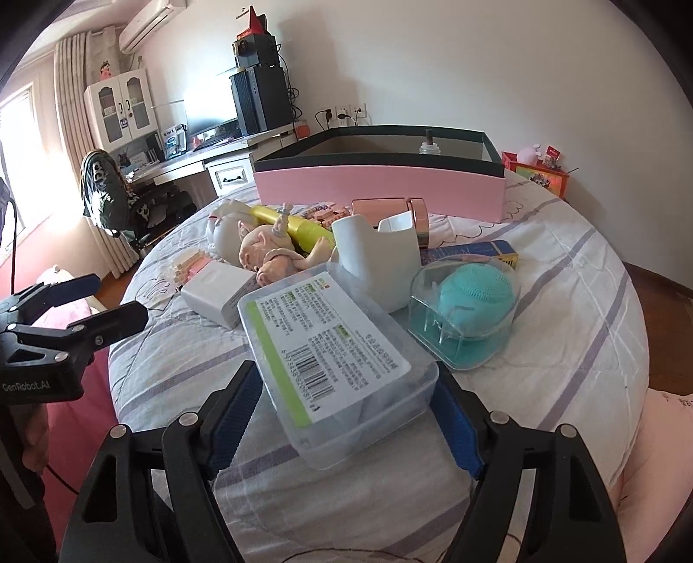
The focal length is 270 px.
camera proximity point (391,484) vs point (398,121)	point (391,484)
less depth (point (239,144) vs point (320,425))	point (320,425)
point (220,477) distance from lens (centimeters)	8.9
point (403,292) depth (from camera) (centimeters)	14.0
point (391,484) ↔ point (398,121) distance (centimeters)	150.1
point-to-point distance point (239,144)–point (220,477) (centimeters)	123.2
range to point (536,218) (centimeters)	21.7
